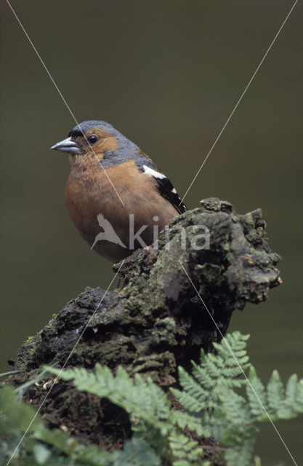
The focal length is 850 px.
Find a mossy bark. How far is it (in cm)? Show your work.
Pixel: (153, 312)
Edge pixels: (35, 403), (264, 224)
Size in the image = √((264 − 35)² + (403 − 224)²) = 291 px
True size ≈ 14.5 cm
Depth = focal length × true size / size in the image = 850 × 14.5 / 291 = 42.4 cm
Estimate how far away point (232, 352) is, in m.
0.379
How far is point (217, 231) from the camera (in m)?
0.410
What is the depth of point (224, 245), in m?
0.410
